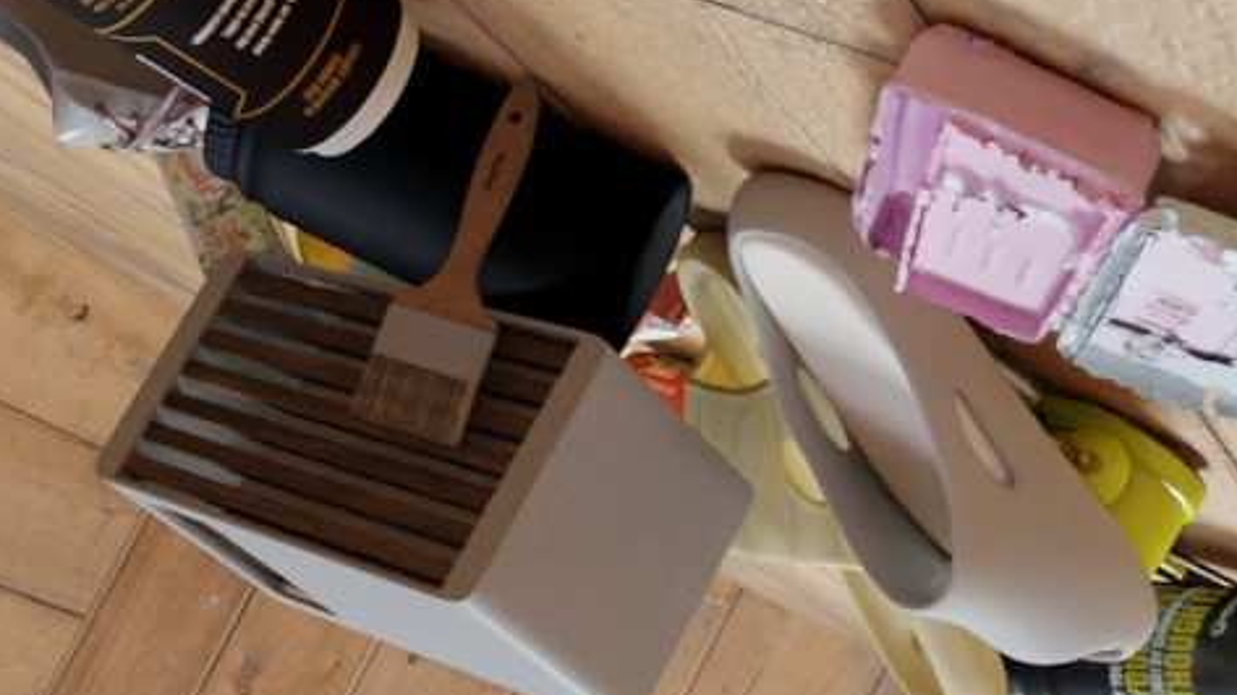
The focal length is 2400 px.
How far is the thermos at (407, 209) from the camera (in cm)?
95.9
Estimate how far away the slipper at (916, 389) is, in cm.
92.1
